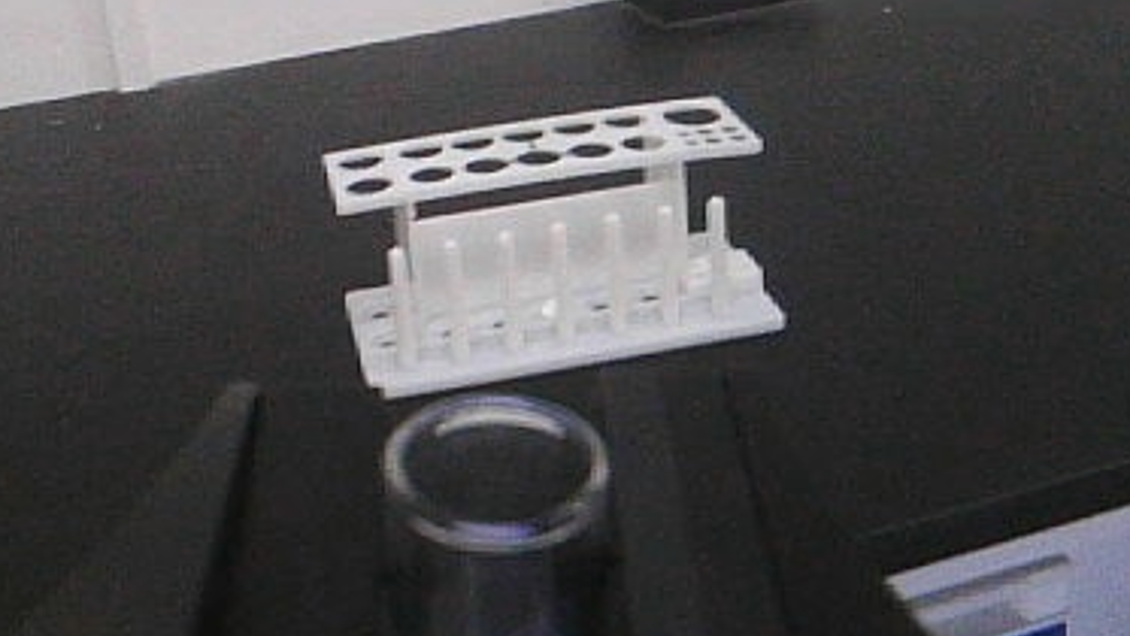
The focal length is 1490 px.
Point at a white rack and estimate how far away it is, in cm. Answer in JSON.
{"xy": [589, 277], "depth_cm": 78.7}
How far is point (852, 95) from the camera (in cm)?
106.8
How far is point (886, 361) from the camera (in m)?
0.734
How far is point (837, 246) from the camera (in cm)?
85.1
